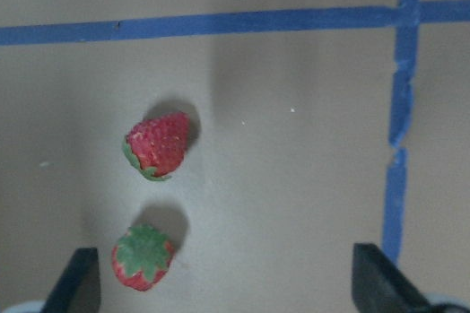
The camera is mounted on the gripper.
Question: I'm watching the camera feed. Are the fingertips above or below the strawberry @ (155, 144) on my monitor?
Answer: below

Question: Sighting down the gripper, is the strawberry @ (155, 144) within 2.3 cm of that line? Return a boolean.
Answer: false

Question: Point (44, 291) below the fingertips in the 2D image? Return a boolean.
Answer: true

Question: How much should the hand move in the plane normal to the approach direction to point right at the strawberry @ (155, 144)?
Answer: left 2.9 cm and up 3.6 cm

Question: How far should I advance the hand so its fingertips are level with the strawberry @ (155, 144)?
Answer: 3.7 cm

